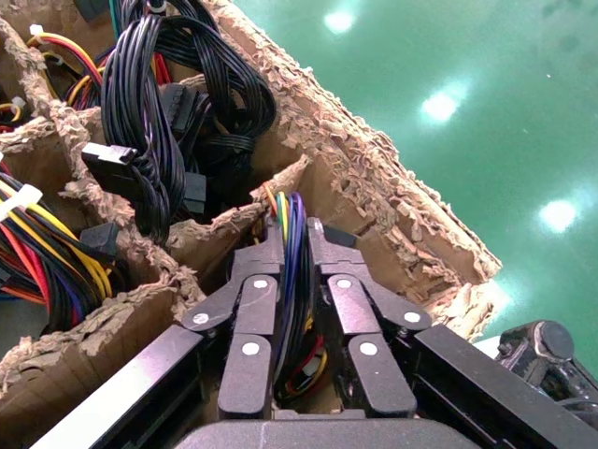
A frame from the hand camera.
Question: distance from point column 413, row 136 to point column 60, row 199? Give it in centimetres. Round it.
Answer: About 175 cm.

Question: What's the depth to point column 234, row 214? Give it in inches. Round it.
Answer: About 7 in.

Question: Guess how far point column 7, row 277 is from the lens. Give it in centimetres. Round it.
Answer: About 16 cm.

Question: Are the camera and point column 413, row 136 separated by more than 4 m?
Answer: Nope.

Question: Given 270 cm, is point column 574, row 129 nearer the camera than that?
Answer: Yep.

